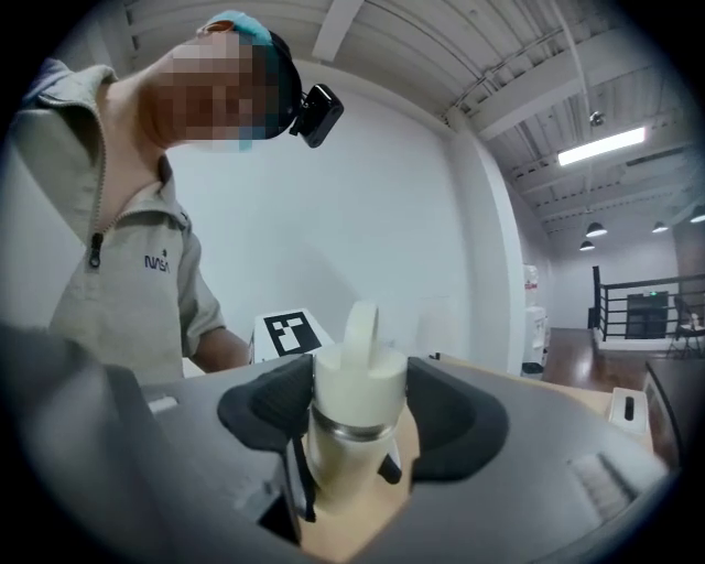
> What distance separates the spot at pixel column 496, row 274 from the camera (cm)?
Around 96.4 centimeters.
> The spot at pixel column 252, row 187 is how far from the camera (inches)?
Around 21.1 inches.
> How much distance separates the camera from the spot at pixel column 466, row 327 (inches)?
Around 39.3 inches.
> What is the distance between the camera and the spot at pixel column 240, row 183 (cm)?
Around 51.6 centimeters.
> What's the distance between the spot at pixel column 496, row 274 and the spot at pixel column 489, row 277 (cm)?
Around 5.0 centimeters.
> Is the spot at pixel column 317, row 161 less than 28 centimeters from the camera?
No.
